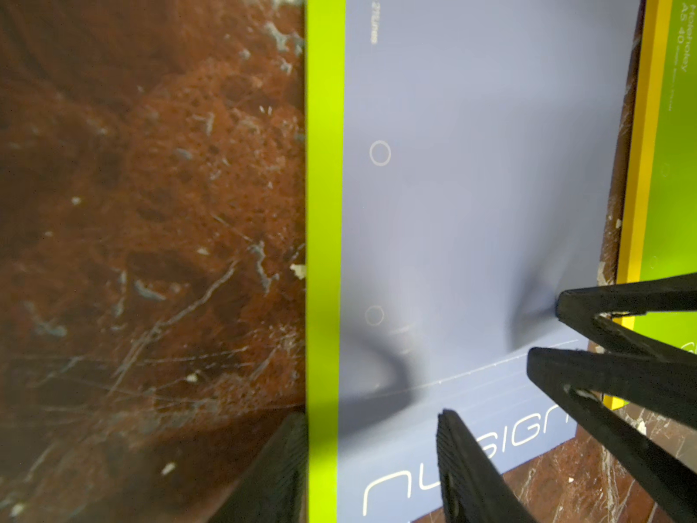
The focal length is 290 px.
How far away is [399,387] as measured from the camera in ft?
0.35

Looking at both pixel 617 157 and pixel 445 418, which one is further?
pixel 617 157

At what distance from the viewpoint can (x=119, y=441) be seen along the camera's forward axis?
0.08m

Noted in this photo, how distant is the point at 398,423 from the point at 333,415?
27 mm

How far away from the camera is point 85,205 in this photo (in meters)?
0.07

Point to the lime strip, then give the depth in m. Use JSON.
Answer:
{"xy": [324, 227], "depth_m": 0.088}

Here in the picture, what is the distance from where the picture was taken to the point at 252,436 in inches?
3.71

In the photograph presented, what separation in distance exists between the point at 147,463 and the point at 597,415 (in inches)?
5.63

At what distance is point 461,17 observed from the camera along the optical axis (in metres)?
0.09

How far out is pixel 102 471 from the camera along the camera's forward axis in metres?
0.08

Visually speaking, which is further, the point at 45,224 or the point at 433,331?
the point at 433,331

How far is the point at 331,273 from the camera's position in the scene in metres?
0.09

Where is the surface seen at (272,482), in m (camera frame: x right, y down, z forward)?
(-0.017, 0.048, 0.069)

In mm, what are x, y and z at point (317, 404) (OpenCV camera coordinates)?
(-10, 43, 95)

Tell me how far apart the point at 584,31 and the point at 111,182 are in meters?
0.17

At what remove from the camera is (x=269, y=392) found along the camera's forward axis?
0.09 metres

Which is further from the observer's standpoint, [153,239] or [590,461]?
[590,461]
